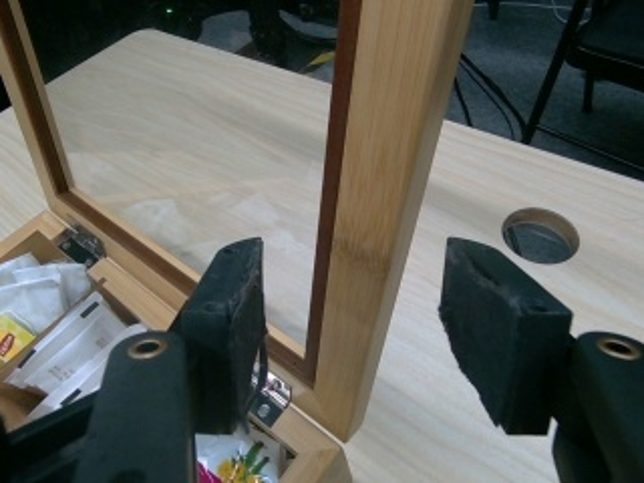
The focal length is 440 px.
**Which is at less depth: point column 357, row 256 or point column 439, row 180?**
Of point column 439, row 180 and point column 357, row 256, the one nearer the lens is point column 357, row 256.

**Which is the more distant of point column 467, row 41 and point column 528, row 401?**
Between point column 467, row 41 and point column 528, row 401, the object deeper in the scene is point column 467, row 41.

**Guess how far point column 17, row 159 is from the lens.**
Point column 17, row 159 sits 42.8 cm from the camera.

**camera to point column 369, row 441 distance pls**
The camera is separated from point column 369, row 441 by 23.7 cm.

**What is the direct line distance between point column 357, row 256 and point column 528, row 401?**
The distance of point column 357, row 256 from point column 528, row 401 is about 5.8 cm.

